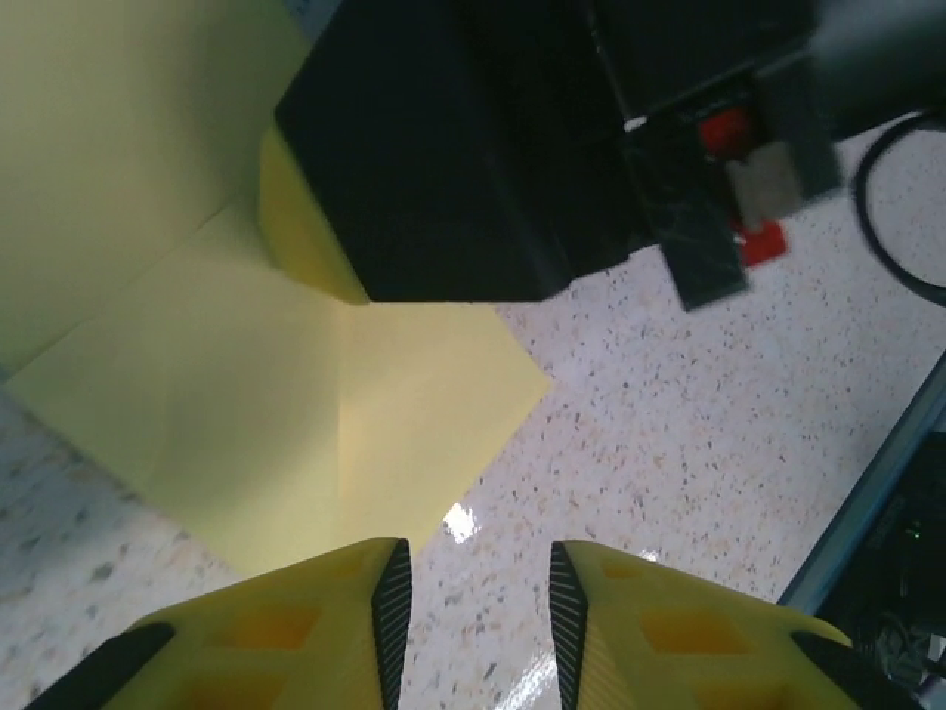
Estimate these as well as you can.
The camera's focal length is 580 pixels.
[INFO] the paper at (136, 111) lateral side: left
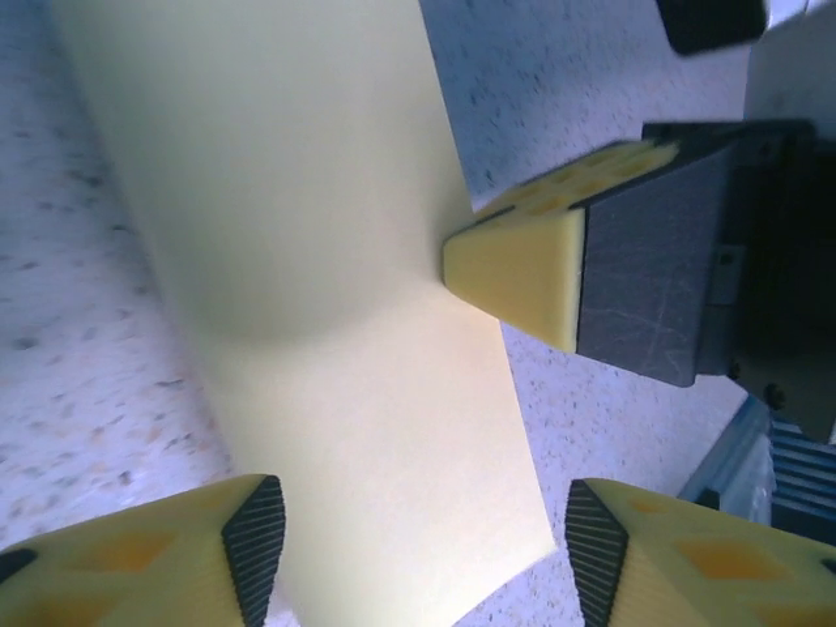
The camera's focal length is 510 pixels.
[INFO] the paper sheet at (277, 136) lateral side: left
